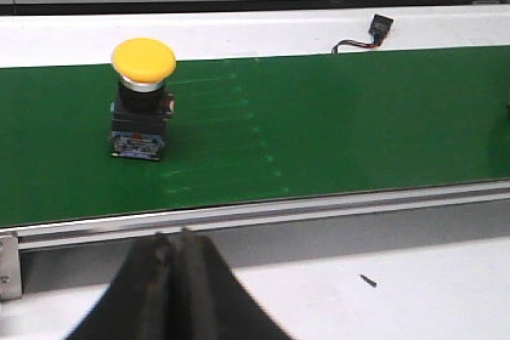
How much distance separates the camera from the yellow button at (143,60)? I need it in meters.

0.346 meters.

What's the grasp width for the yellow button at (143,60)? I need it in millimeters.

37 millimeters.

